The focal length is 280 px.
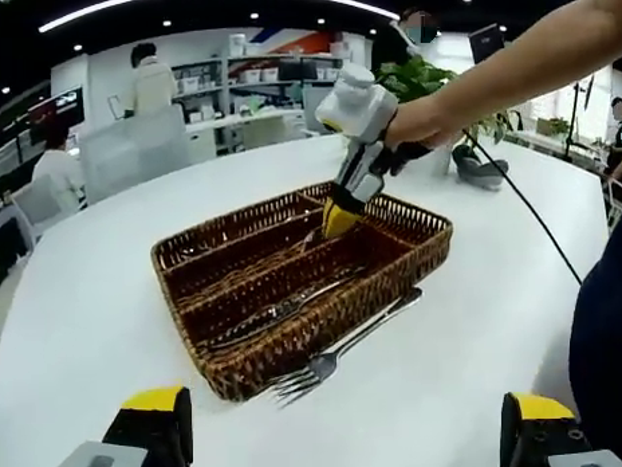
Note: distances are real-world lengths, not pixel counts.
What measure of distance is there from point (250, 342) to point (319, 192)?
0.300 meters

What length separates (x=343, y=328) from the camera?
0.829ft

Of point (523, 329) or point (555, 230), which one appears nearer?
point (523, 329)

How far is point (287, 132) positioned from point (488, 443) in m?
2.914

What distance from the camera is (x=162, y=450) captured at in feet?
0.182

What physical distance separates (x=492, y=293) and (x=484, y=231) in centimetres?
21.0

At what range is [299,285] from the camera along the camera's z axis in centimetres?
31.8

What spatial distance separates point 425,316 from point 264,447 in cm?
21.6

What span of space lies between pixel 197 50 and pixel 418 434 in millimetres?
5159

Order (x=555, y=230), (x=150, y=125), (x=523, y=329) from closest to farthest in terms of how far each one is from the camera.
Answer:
(x=523, y=329) < (x=555, y=230) < (x=150, y=125)

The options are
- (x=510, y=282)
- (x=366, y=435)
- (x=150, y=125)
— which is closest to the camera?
(x=366, y=435)

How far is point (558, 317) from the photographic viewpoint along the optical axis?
0.248 metres

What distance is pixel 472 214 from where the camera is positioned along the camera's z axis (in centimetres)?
55.3

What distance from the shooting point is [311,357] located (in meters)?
0.237

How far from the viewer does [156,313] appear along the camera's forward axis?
0.305 metres

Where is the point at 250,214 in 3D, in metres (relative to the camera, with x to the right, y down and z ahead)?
(-0.095, -0.031, 0.434)

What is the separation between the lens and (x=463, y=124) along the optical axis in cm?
26.9

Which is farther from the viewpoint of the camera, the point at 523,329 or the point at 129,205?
the point at 129,205

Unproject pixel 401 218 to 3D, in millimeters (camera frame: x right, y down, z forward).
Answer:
(139, -25, 422)

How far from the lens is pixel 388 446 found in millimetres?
159

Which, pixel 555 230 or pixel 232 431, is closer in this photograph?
pixel 232 431

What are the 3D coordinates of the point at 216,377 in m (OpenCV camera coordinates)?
(-0.073, 0.103, 0.181)

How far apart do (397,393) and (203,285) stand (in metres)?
0.255
